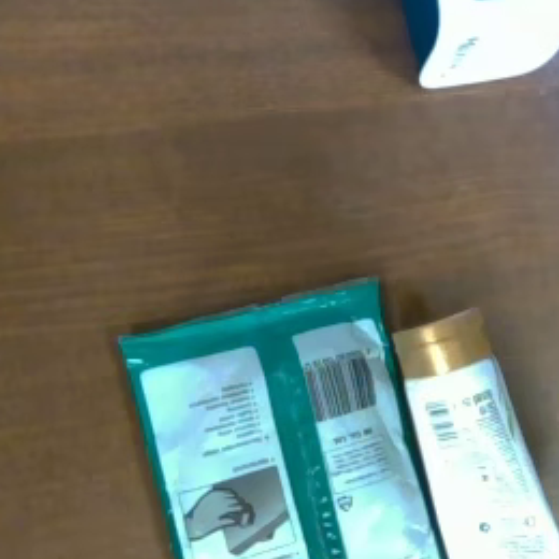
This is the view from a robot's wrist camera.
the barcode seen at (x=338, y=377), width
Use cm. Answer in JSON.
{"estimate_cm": 3.5}
